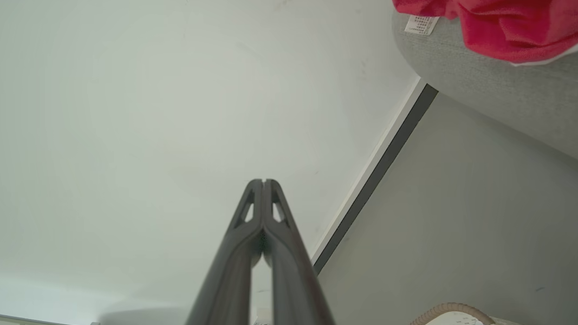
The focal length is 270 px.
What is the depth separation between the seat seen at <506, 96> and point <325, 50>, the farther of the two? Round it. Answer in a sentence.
The additional distance from the camera to point <325, 50>, beyond the seat seen at <506, 96>, is 0.36 metres.
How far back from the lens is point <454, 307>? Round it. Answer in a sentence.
From the viewpoint of this photo, point <454, 307> is 0.36 metres away.
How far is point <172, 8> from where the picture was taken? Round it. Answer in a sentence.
Looking through the camera, point <172, 8> is about 0.50 metres away.
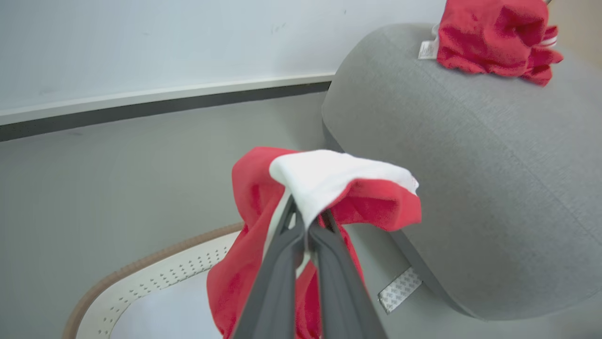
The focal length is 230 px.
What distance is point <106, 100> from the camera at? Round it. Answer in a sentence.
Point <106, 100> appears at a camera distance of 0.48 metres.
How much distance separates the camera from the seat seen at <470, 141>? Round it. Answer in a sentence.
The distance between the lens and the seat seen at <470, 141> is 0.32 metres.
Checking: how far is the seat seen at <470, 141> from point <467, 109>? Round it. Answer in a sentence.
The seat seen at <470, 141> and point <467, 109> sit about 0.05 metres from each other.
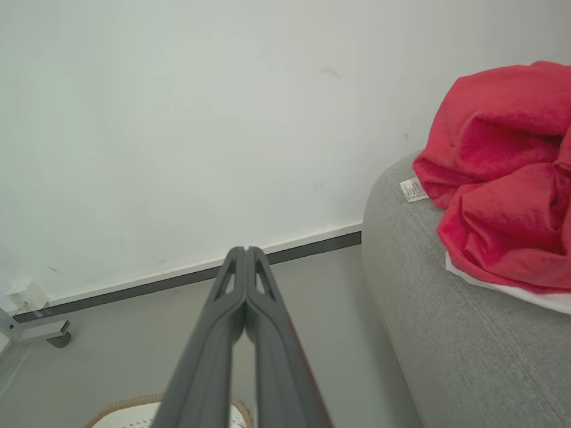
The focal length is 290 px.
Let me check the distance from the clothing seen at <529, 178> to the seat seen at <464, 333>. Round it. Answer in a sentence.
The Euclidean distance from the clothing seen at <529, 178> to the seat seen at <464, 333> measures 0.12 metres.
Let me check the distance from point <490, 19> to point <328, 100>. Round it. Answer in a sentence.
The direct distance between point <490, 19> and point <328, 100> works out to 0.30 metres.
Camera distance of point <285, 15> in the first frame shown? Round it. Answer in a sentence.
The estimated depth of point <285, 15> in the first frame shown from the camera is 0.54 metres.
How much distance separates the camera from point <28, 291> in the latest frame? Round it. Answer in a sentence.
The camera depth at point <28, 291> in the latest frame is 0.79 metres.
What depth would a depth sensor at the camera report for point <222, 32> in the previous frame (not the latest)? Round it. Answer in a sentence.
The z-distance from the camera to point <222, 32> in the previous frame (not the latest) is 0.50 metres.
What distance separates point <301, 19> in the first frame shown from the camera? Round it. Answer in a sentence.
The distance between the lens and point <301, 19> in the first frame shown is 0.55 metres.
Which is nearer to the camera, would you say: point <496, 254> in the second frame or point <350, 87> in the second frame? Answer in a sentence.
Comparing point <496, 254> in the second frame and point <350, 87> in the second frame, the smaller distance from the camera belongs to point <496, 254> in the second frame.
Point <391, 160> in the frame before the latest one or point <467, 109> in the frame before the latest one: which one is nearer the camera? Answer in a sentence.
Looking at point <391, 160> in the frame before the latest one and point <467, 109> in the frame before the latest one, what sits nearer the lens is point <467, 109> in the frame before the latest one.
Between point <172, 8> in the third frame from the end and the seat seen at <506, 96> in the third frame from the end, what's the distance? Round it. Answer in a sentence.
The actual distance between point <172, 8> in the third frame from the end and the seat seen at <506, 96> in the third frame from the end is close to 0.54 metres.
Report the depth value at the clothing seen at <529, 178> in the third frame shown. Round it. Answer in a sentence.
The clothing seen at <529, 178> in the third frame shown appears at a camera distance of 0.22 metres.
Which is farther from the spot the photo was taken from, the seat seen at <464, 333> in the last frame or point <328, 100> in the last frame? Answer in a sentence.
Comparing the seat seen at <464, 333> in the last frame with point <328, 100> in the last frame, the object at greater depth is point <328, 100> in the last frame.
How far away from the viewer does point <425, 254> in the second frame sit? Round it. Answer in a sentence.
The distance between the lens and point <425, 254> in the second frame is 0.41 metres.
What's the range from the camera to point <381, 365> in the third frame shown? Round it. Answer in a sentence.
The depth of point <381, 365> in the third frame shown is 0.52 metres.
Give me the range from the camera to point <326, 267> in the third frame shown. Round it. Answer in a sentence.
The distance from the camera to point <326, 267> in the third frame shown is 0.76 metres.
